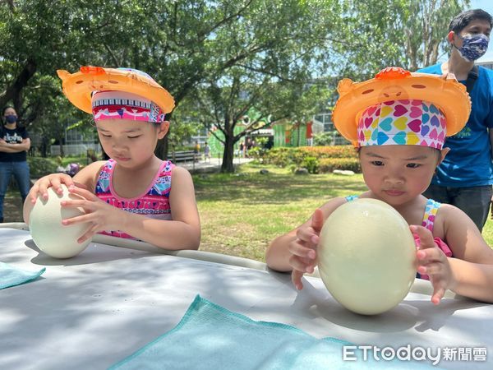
Prompt: How much farther than the surface at column 165, row 193 is the blue face mask at pixel column 473, row 47 from the camera, in m?
Response: Approx. 0.4 metres.

Prompt: Is the surface at column 91, row 218 more distant from the camera than 1 metre?
Response: Yes.

Prompt: How far away does the surface at column 159, row 174 sit from the point where this was shot, in m?
Response: Approx. 2.4 metres.

Prompt: Compute the depth of the surface at column 443, row 233 in camera coordinates. Use m.
Response: Approx. 1.9 metres.

Prompt: Measure the straight-line distance from the surface at column 165, row 193 to the blue face mask at pixel column 473, row 47. Use m.
Response: Approx. 1.4 metres.

Prompt: Estimate, in the real 3D scene, the distance from the surface at column 159, row 174 to the surface at column 443, row 233. Use m.
Response: Approx. 1.0 metres.

